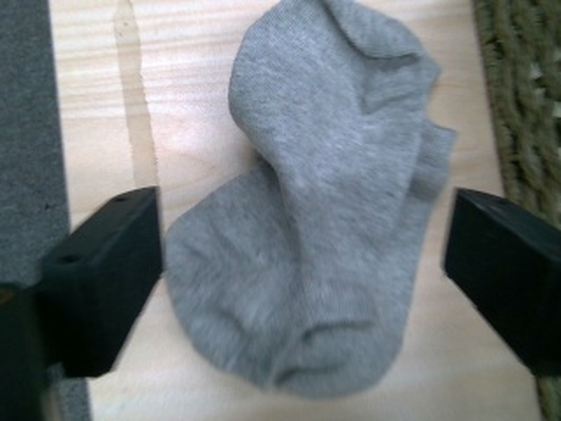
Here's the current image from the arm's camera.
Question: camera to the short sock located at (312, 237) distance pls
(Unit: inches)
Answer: around 5.5 inches

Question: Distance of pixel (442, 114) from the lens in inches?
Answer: around 6.5 inches

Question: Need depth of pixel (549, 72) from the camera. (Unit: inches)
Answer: around 5.2 inches

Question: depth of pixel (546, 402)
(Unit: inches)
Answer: around 6.0 inches

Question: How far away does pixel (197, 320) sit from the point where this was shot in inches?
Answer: around 6.0 inches

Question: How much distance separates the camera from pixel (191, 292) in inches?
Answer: around 6.0 inches

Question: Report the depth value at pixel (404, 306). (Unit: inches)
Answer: around 6.2 inches

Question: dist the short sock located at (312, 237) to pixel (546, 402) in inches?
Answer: around 4.7 inches

